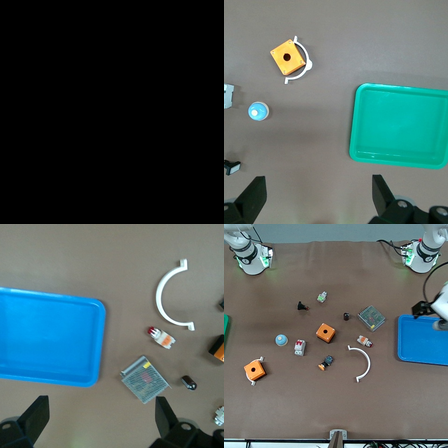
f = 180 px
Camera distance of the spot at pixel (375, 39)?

0.573 m

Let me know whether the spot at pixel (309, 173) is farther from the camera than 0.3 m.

yes

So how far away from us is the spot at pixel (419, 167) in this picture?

0.613 m

